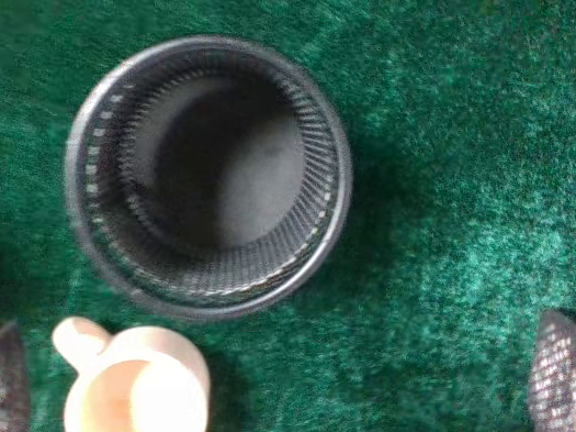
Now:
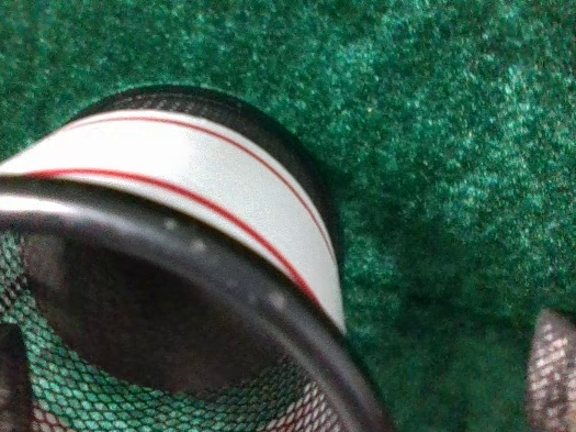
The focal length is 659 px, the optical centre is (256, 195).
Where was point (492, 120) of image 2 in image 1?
[384, 79]
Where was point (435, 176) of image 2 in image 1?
[357, 112]
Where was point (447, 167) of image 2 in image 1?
[363, 107]
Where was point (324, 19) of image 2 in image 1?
[291, 30]
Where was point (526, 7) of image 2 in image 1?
[393, 19]
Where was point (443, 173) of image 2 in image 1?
[362, 110]
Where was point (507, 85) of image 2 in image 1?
[389, 60]
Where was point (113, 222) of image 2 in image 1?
[238, 45]
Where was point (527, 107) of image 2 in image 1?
[401, 71]
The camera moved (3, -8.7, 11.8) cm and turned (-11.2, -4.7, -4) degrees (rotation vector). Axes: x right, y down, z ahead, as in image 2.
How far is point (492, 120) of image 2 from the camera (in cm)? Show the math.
In image 1: (384, 79)
Lens distortion: small
Without the rotation = (384, 79) rotated by (11.2, 4.7, 4) degrees = (463, -52)
Parallax in y = -52 - 120 = -172 px
Pixels from centre = -52 - 195 = -247 px
Depth = (focal length * move down - pixels from centre * move ahead) / parallax = (659 * (-8.7) - (-247) * 11.8) / (-172) = (-5733.3 - (-2914.6)) / (-172) = -2818.7 / (-172) = 16.4 cm
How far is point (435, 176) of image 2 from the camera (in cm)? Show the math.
In image 1: (357, 112)
Lens distortion: small
Without the rotation = (357, 112) rotated by (11.2, 4.7, 4) degrees = (430, -17)
Parallax in y = -17 - 176 = -193 px
Pixels from centre = -17 - 195 = -212 px
Depth = (focal length * move down - pixels from centre * move ahead) / parallax = (659 * (-8.7) - (-212) * 11.8) / (-193) = (-5733.3 - (-2501.6)) / (-193) = -3231.7 / (-193) = 16.7 cm
